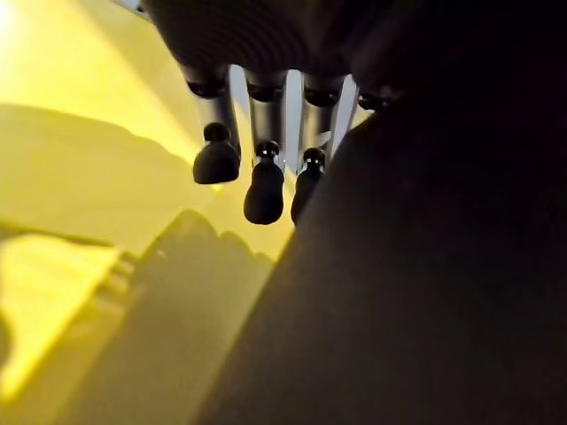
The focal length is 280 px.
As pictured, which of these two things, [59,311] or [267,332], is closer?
[267,332]

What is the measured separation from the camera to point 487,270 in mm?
40

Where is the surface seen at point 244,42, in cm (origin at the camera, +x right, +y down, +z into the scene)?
(-1.0, -4.1, 6.0)

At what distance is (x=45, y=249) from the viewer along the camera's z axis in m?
0.112

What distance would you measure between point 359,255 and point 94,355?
0.384 ft

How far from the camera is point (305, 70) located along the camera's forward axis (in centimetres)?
6.5

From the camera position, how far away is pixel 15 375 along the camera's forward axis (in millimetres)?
93

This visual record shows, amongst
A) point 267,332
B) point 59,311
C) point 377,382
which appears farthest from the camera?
point 59,311

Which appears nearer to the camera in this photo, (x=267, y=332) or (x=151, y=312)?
(x=267, y=332)

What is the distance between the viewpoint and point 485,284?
0.129ft

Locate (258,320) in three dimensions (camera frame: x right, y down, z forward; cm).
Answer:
(-0.9, 2.8, 8.3)

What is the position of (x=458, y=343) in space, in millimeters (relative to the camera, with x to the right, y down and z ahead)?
(22, 15, 37)

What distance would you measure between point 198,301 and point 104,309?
0.156ft

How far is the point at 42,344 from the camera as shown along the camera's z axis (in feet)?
0.333

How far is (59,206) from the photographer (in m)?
0.122

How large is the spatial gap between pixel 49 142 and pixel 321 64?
138 mm

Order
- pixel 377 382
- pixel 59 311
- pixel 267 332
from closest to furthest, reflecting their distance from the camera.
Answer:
pixel 377 382
pixel 267 332
pixel 59 311

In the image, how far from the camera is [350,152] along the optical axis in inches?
2.87

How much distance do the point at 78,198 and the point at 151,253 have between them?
0.041m

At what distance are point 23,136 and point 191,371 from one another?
133 mm

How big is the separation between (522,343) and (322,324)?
0.037 meters

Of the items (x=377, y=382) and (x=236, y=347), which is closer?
(x=377, y=382)

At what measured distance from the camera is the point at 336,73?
64 mm
